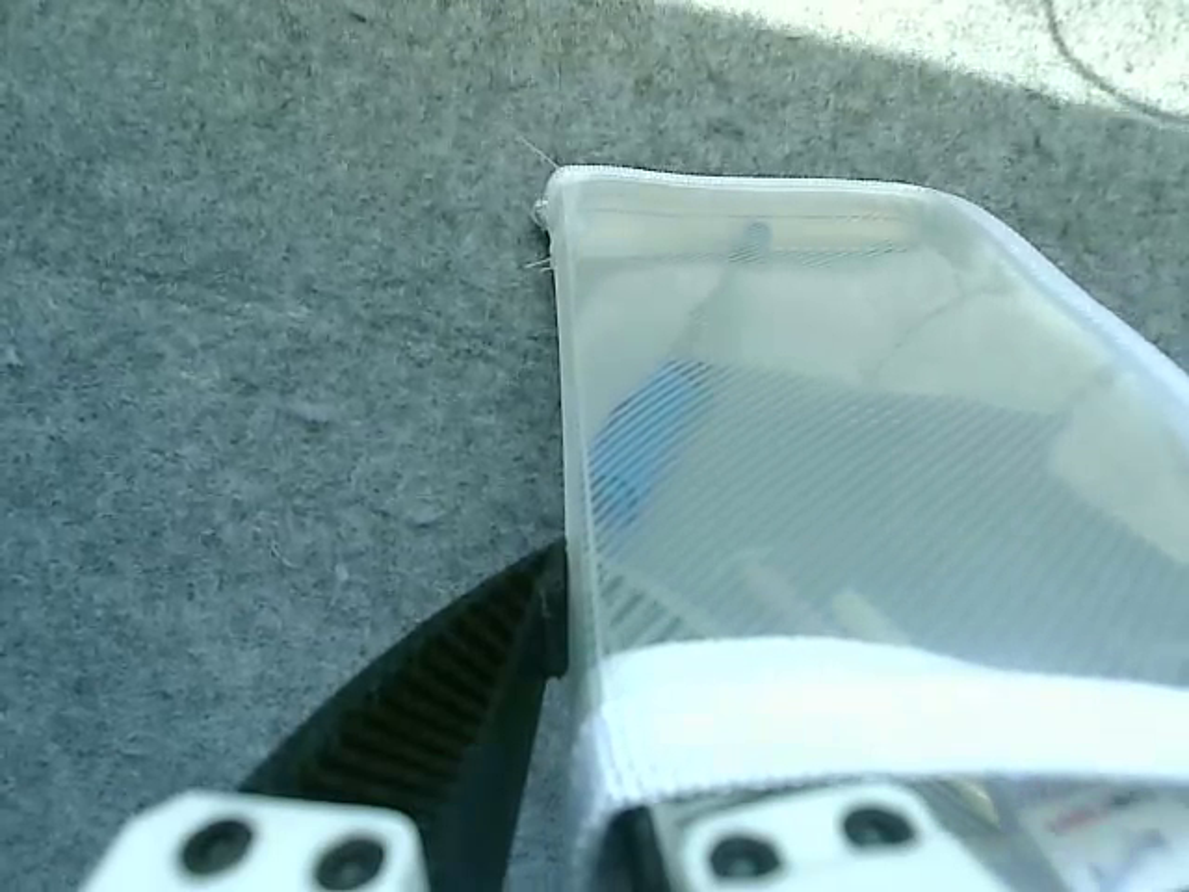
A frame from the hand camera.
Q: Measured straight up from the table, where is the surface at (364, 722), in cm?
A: It's 17.6cm up.
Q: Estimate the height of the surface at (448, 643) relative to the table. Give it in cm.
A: It's 15.9cm up.
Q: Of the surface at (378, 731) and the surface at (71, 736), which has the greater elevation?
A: The surface at (378, 731) is higher.
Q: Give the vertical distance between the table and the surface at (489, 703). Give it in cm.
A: It's 17.0cm up.
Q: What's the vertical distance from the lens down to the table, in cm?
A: It's 26.9cm up.
